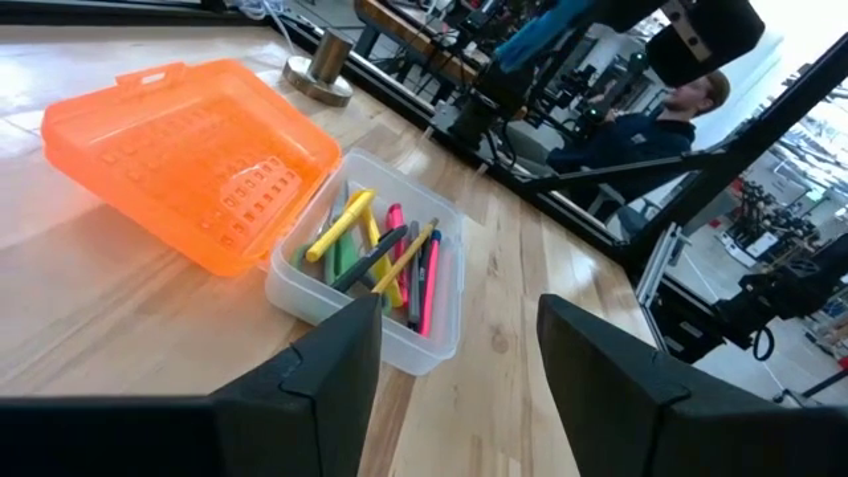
Prompt: From the camera's view, the space between the yellow pencil at (428, 229) and the orange lid at (187, 143) lies on which side of the orange lid at (187, 143), left or right?
Response: right

Prompt: In the camera image, which one lacks the other on its left side: the black pen at (361, 266) or the orange lid at (187, 143)?
Response: the orange lid

